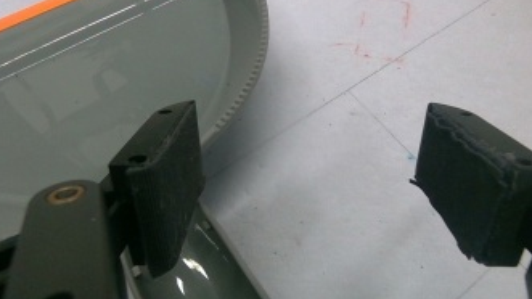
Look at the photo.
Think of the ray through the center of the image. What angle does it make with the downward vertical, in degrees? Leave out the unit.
28
